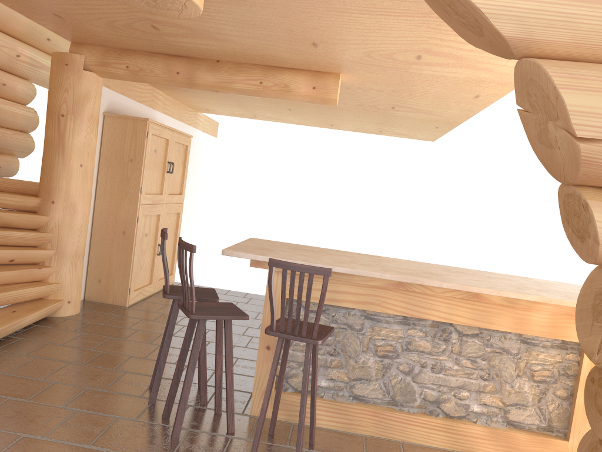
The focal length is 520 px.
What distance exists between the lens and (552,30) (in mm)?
2152

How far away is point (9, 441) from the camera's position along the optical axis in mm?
3204

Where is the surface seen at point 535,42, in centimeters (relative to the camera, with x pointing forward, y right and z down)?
(219, 98, -77)

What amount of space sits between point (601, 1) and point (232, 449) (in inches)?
127

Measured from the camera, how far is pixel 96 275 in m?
6.69

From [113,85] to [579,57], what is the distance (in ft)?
19.2

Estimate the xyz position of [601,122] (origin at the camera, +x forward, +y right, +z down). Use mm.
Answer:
(2041, 1177, -404)

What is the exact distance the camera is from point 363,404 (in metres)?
4.01

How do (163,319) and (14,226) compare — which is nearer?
(14,226)

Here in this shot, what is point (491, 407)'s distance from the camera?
3940 millimetres

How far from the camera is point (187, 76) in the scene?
5.62 m

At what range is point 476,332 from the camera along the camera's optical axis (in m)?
3.88

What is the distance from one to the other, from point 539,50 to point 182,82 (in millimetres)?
4240

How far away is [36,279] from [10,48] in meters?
2.89

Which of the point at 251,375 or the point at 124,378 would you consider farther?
the point at 251,375

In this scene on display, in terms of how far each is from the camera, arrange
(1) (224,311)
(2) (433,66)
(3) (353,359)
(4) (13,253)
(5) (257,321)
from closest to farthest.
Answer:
(1) (224,311)
(3) (353,359)
(2) (433,66)
(4) (13,253)
(5) (257,321)

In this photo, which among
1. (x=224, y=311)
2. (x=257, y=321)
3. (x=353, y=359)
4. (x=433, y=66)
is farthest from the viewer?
(x=257, y=321)

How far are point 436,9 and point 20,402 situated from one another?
12.2 ft

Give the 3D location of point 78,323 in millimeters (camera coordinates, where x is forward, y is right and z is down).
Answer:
(5722, -2442, 1068)

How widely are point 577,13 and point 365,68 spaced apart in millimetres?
3133

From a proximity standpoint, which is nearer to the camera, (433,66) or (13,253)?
(433,66)

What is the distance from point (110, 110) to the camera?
6.74m

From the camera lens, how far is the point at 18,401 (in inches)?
147
